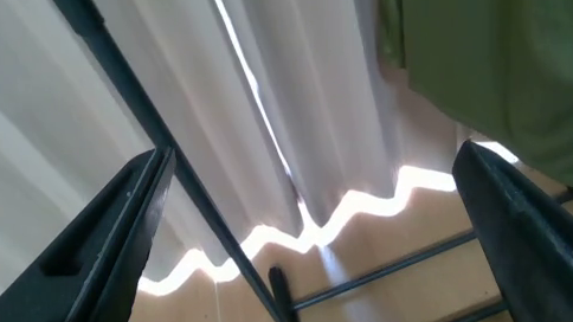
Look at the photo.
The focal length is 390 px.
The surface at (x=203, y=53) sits 51cm from the camera.
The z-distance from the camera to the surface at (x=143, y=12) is 47cm.
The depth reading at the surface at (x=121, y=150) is 59cm.
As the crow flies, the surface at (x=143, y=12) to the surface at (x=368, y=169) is 46cm.
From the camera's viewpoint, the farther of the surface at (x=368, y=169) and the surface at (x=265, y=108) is the surface at (x=368, y=169).
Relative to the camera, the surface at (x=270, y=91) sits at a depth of 58cm.
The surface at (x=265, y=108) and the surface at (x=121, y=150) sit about 23cm from each other.
